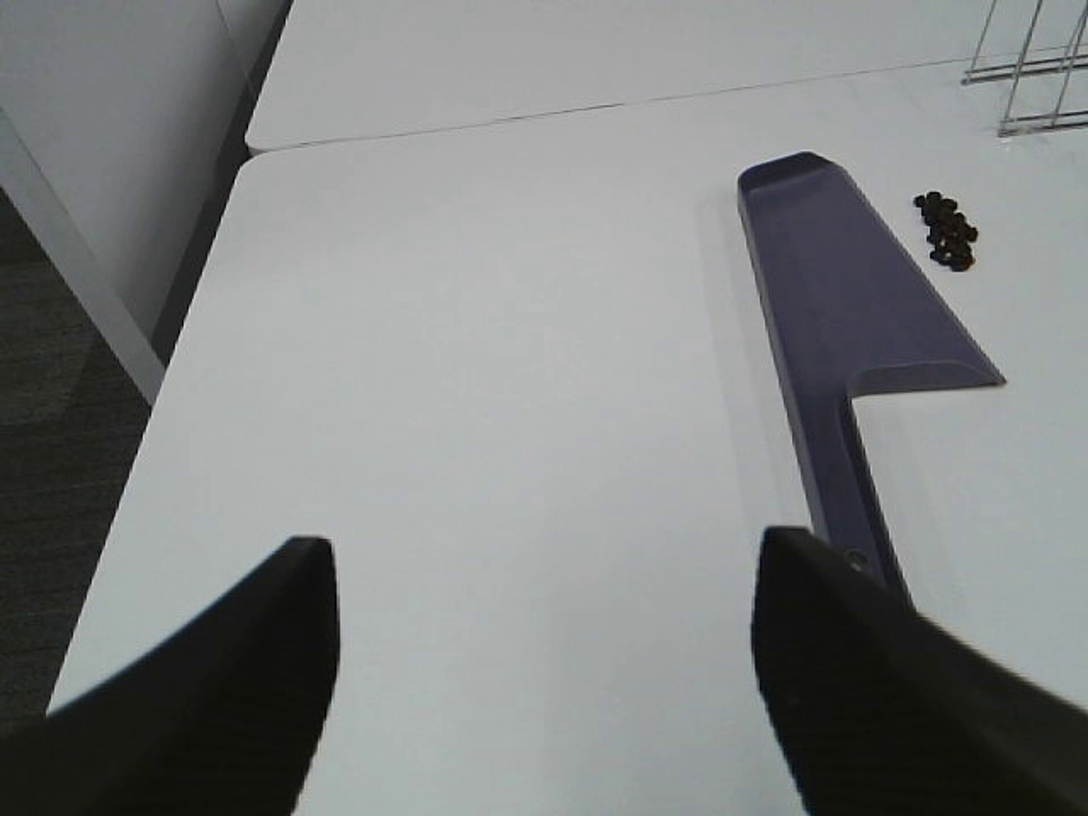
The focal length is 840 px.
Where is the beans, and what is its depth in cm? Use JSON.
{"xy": [947, 230], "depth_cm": 54.7}
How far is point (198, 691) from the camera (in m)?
0.079
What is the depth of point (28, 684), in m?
1.104
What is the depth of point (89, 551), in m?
1.233
